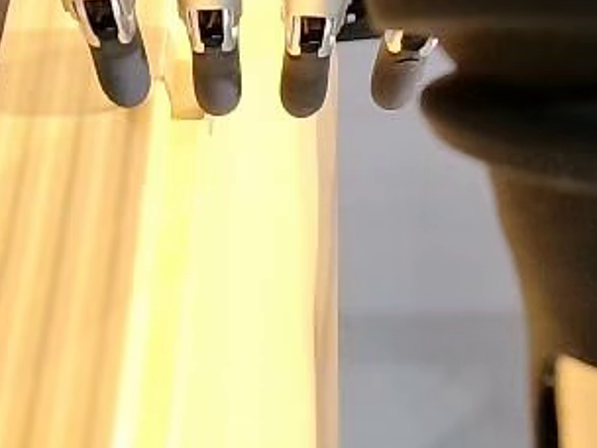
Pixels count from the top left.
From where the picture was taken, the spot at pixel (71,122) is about 13 centimetres away.
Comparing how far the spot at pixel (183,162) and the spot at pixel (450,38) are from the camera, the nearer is the spot at pixel (450,38).
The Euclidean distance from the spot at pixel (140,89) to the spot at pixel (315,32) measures 4 centimetres.
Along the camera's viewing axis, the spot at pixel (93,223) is 12 centimetres out.
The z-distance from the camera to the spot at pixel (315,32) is 12 centimetres.
